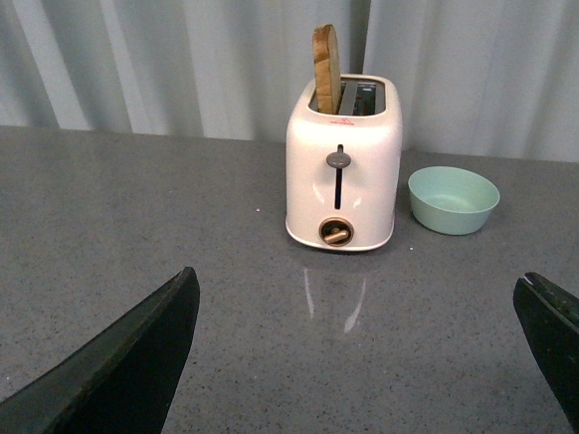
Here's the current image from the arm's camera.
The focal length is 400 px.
The straight-line distance between the gripper tips and the toaster is 29.1 centimeters.
Ignoring sideways offset, the bread slice is ahead of the fingertips along the gripper's pointing direction by 37.9 centimeters.
